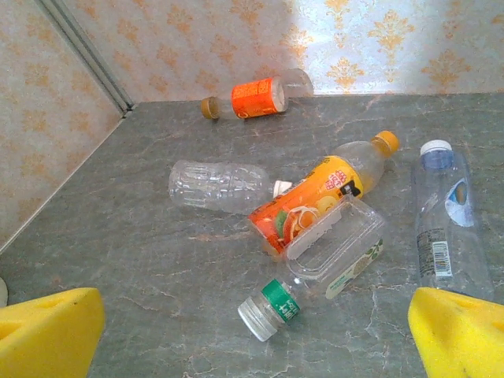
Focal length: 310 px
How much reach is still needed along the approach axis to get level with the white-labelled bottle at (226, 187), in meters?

About 0.283 metres along the axis.

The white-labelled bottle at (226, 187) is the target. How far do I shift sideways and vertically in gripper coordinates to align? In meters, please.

It's 0.037 metres to the left and 0.099 metres down.

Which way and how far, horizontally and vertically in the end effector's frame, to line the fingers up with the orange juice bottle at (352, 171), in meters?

The sideways and vertical offset from the gripper's axis to the orange juice bottle at (352, 171) is 0.106 metres to the right and 0.060 metres down.

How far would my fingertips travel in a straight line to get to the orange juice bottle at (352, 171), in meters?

It measures 0.271 metres.

